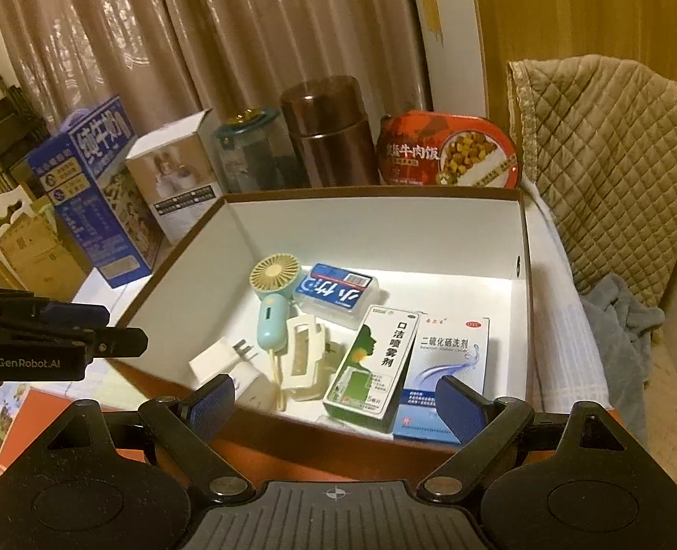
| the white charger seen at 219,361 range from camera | 0.36 m |
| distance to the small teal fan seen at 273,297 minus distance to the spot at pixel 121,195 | -0.10 m |
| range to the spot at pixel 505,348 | 0.32 m |
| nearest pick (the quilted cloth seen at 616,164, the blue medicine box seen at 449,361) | the blue medicine box |
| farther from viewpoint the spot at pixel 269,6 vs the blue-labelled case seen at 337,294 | the spot at pixel 269,6 |
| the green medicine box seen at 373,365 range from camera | 0.31 m |
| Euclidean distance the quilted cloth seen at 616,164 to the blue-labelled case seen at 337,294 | 0.51 m |
